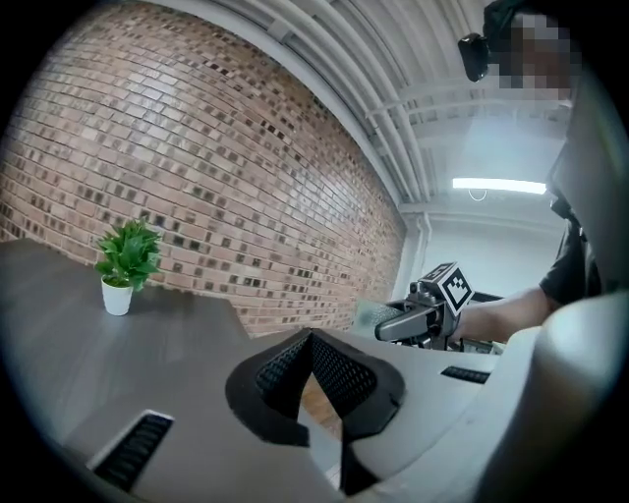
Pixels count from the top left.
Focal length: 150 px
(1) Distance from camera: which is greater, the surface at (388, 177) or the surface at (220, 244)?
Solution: The surface at (388, 177).
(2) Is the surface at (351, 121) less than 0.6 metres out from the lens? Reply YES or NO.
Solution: NO.
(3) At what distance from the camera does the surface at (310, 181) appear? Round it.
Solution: ~0.98 metres.
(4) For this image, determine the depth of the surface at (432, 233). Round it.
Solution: ~2.32 metres.
